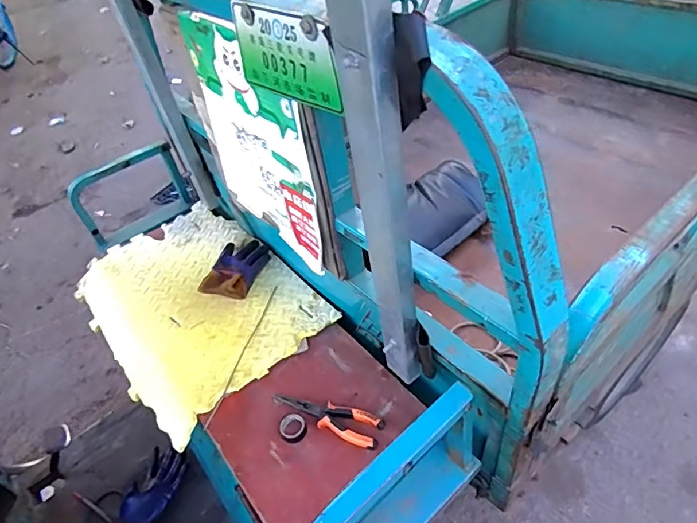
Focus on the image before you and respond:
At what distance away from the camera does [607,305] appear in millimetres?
517

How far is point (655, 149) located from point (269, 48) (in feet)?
4.329

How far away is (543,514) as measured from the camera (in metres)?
1.311

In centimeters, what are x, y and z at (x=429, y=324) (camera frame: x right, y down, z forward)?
(11.5, 9.0, 64.8)

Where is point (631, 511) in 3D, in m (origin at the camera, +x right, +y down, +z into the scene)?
(0.814, 0.718, 1.300)

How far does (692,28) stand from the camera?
144.3 cm

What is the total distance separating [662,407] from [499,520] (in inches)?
27.14

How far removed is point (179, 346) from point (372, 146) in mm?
662

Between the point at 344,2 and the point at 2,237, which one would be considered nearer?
the point at 344,2

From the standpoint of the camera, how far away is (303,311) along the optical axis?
924mm

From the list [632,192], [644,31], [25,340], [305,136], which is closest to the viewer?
[305,136]

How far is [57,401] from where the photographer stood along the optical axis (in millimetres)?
1654

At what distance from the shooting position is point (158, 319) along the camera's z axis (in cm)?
97.5

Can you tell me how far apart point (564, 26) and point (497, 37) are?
0.948ft

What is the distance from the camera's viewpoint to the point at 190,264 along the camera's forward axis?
1.082 metres

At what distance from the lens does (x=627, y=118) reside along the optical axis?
1.519m

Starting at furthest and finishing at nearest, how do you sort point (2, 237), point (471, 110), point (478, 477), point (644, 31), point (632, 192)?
point (2, 237), point (644, 31), point (632, 192), point (478, 477), point (471, 110)

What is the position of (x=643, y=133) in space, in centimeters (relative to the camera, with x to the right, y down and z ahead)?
(94.3, -40.7, 144.7)

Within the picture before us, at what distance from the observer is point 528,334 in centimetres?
45.2

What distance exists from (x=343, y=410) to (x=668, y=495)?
3.877ft

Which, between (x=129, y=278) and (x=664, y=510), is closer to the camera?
(x=129, y=278)

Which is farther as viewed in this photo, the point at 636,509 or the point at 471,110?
the point at 636,509

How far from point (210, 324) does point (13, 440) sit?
118.0cm
